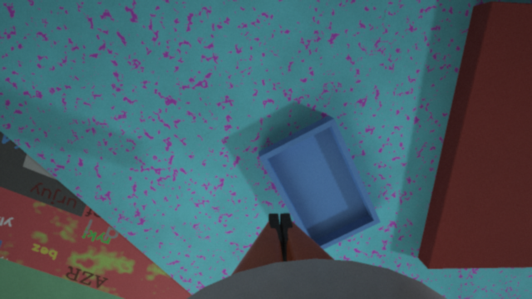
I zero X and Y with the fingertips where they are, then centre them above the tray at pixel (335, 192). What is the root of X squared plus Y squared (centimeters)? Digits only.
3.1
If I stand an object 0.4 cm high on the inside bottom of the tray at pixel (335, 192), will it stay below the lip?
Yes
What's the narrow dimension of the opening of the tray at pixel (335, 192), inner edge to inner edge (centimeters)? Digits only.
4.3
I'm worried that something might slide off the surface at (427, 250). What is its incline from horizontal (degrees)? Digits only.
89
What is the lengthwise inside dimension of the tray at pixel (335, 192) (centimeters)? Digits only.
7.1
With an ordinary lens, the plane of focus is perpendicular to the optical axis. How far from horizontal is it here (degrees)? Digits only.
17
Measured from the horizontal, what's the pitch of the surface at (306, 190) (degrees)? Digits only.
0
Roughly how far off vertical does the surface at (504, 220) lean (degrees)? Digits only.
90
